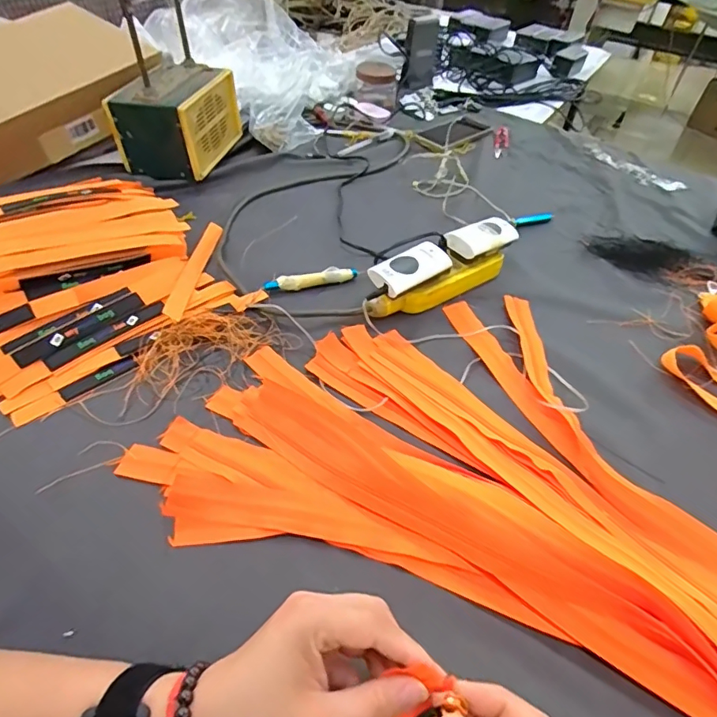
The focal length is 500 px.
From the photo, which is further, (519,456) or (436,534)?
(519,456)

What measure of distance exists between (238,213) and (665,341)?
0.608 metres

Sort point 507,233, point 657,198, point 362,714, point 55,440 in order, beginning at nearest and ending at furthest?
point 362,714 < point 55,440 < point 507,233 < point 657,198

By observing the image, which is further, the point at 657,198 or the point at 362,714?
the point at 657,198

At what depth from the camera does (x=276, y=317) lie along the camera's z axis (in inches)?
23.68

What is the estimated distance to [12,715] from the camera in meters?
0.272

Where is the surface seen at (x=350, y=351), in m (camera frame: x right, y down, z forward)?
(-0.009, -0.008, 0.559)

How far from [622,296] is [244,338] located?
0.496m

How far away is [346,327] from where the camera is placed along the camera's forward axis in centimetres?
58.4

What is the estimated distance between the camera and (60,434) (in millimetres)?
467

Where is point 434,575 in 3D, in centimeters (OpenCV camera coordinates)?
(6.0, 17.2, 39.4)

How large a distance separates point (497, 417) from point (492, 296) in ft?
0.673

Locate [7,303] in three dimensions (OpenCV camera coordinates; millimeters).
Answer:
(-369, -58, 523)

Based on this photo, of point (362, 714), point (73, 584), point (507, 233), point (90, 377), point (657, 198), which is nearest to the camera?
point (362, 714)

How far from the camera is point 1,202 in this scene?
2.039 ft

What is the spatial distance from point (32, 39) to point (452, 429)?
1.067 metres

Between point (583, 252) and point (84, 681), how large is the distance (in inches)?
29.09

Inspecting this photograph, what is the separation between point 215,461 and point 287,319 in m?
0.211

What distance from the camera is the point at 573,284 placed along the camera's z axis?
2.225 feet

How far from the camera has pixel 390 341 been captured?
0.578m

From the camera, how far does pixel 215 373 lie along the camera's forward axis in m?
0.532

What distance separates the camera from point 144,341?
0.544m

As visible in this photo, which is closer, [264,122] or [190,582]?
[190,582]
